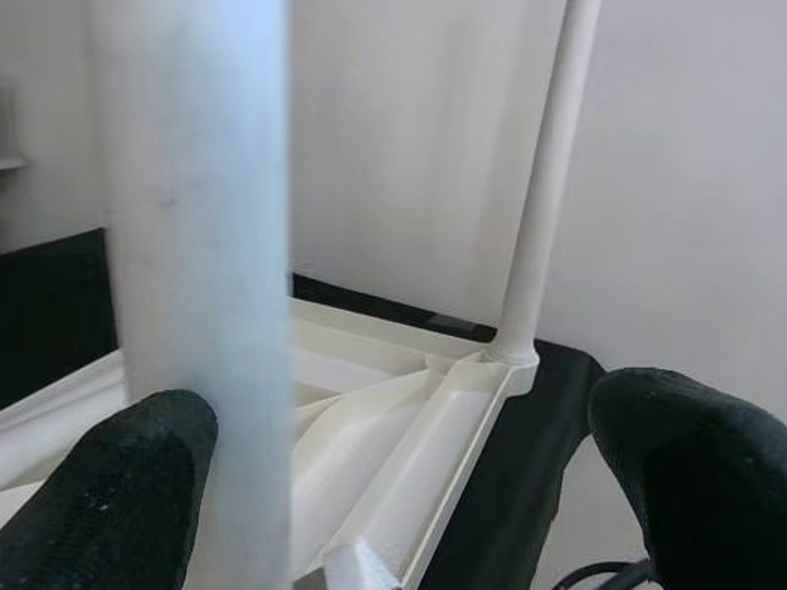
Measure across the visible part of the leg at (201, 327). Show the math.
Actual span ≈ 2.9 cm
Edge pixels: (120, 330), (290, 325)
Apparent span = √((290 - 120)² + (330 - 325)²) = 170 px
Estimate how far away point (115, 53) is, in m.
0.09
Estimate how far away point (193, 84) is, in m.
0.09
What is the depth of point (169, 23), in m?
0.08
